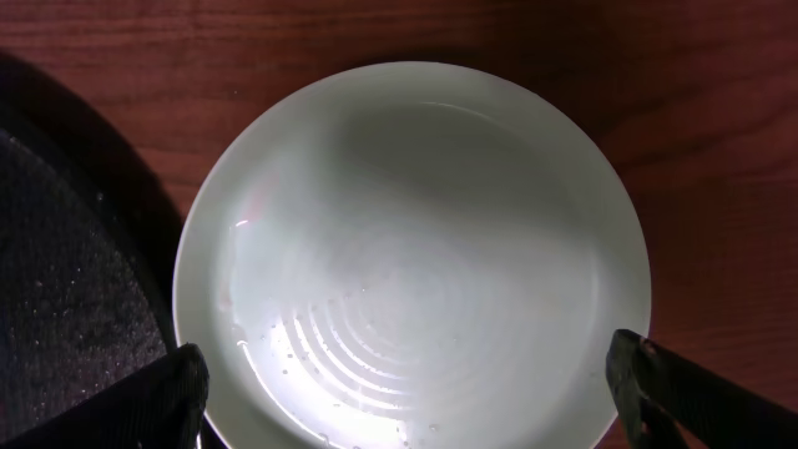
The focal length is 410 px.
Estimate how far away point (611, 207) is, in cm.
16.7
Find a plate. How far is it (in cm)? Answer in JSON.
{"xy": [412, 270], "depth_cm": 18.4}
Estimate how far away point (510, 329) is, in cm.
18.7
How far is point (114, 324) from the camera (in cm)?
18.2
